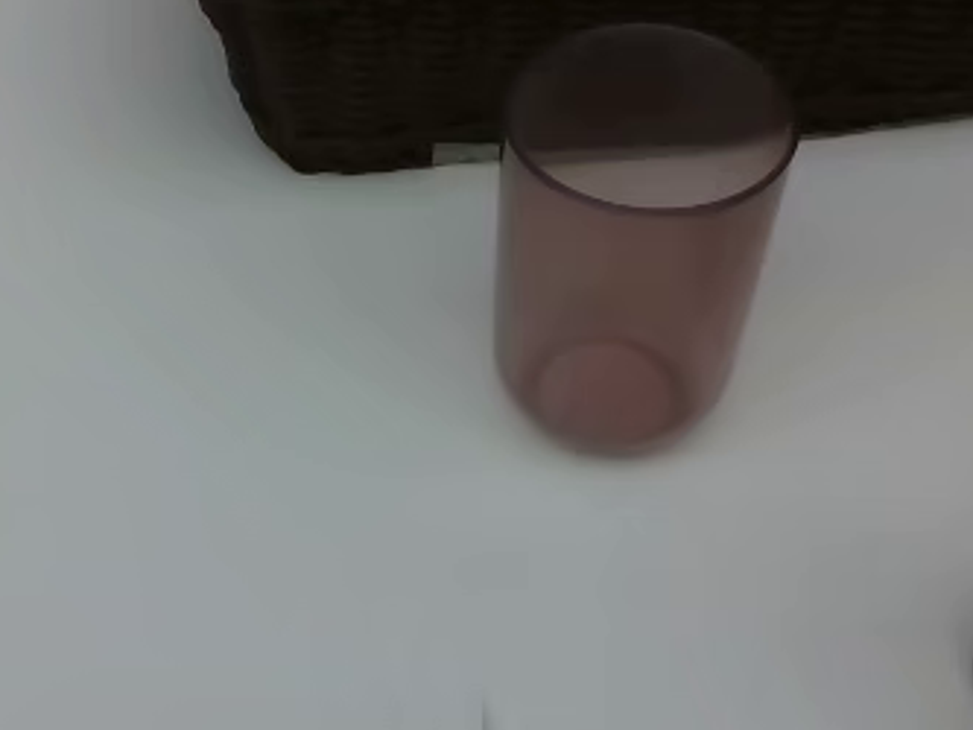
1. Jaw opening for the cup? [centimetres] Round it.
About 6 cm, judging by the image.
